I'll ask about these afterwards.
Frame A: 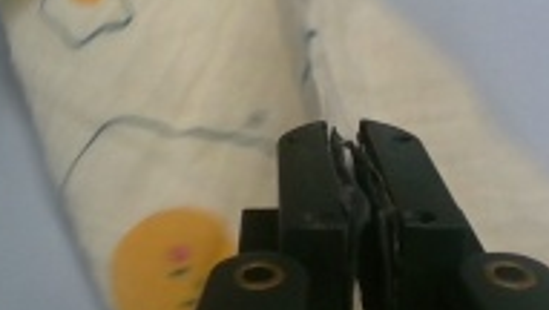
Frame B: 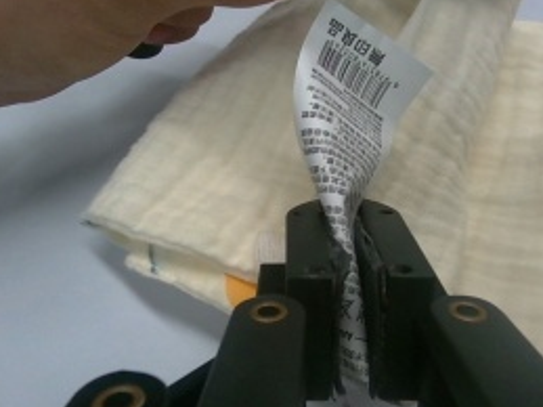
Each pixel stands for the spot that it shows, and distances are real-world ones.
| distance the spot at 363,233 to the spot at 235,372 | 4.2 cm |
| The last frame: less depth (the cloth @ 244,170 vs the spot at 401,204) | The spot at 401,204 |
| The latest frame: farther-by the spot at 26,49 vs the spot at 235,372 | 9.5 cm |
